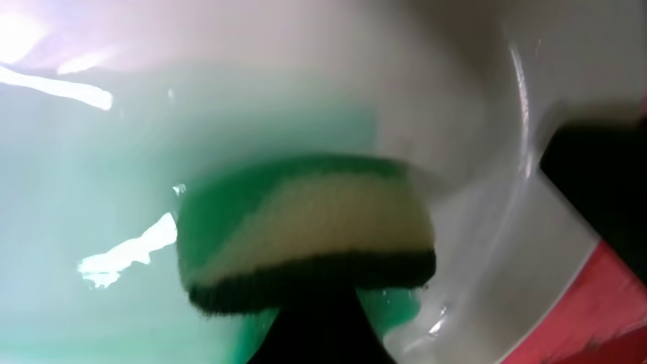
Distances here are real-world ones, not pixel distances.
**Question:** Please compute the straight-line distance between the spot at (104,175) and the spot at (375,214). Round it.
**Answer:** approx. 6 centimeters

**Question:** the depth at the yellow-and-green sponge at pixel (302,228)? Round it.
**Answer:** approx. 7 centimeters

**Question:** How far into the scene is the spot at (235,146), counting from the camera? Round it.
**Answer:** approx. 7 centimeters

